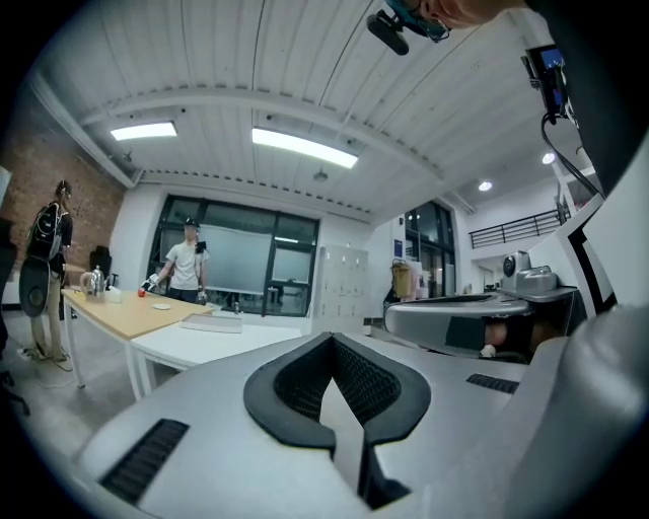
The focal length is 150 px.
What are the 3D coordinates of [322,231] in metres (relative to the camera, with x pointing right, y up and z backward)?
(-0.144, 0.541, -3.219)

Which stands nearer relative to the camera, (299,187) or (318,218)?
(299,187)

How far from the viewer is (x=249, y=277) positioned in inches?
112.32

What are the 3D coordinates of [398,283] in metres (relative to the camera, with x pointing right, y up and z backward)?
(1.508, -0.583, -3.211)

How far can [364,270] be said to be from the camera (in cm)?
290.1

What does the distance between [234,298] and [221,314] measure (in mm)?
449

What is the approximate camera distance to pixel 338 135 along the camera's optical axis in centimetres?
139.8

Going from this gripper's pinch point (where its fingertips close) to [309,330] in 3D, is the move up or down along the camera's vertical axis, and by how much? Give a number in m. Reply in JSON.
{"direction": "down", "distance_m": 1.349}

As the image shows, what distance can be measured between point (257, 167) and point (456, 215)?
774.1 centimetres

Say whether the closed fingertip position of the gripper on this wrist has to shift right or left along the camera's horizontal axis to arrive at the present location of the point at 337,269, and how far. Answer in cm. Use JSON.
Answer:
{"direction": "right", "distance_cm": 12.4}

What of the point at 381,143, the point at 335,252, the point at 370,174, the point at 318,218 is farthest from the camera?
the point at 318,218

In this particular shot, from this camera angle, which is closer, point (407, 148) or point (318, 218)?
point (407, 148)

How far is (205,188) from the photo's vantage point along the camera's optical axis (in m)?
2.367

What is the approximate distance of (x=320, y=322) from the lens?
2.475 meters

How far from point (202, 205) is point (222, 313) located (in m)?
2.288

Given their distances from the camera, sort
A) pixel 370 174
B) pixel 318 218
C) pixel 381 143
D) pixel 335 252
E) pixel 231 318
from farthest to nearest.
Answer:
pixel 318 218, pixel 335 252, pixel 370 174, pixel 381 143, pixel 231 318

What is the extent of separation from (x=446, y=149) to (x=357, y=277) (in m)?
2.461

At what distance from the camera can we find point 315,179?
6.415 ft

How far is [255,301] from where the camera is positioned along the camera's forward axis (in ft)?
9.272

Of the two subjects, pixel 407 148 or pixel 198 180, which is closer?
pixel 407 148

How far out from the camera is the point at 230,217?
9.525 ft

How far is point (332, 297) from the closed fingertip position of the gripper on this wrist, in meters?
2.579

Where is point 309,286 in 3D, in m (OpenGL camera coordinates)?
(-0.427, -0.629, -3.230)

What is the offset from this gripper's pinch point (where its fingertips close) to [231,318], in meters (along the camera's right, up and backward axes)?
(-0.734, -0.405, -0.871)

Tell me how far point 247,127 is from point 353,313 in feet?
10.814

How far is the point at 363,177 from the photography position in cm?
238.1

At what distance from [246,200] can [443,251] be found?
21.690 ft
